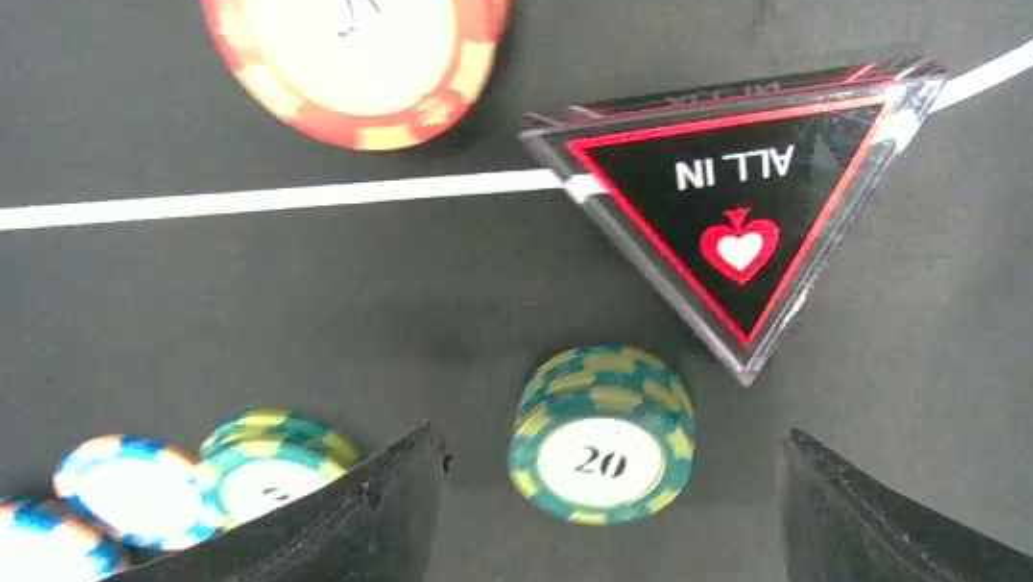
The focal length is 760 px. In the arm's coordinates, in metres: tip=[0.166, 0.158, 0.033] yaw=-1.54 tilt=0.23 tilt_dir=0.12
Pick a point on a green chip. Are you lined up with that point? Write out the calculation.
Green chip: at (600, 435)
Spot straight below the gripper: (609, 417)
Offset right in the picture ~ -0.002 m
Offset up in the picture ~ -0.005 m
Picture right, in the arm's axes = (cos(yaw), sin(yaw)) = (cos(-1.54), sin(-1.54)) = (0.031, -1.000)
Picture up, in the arm's axes = (-sin(yaw), cos(yaw)) = (1.000, 0.031)
Move = offset right * picture right + offset up * picture up = -0.002 * (0.031, -1.000) + (-0.005) * (1.000, 0.031) = (-0.005, 0.002) m
Target = tip + move = (0.166, 0.158) + (-0.005, 0.002) = (0.161, 0.160) m
Distance to move = sqrt((-0.005)**2 + 0.002**2) = 0.005 m
Lined up (within 0.02 m)? 0.005 < 0.02, so yes
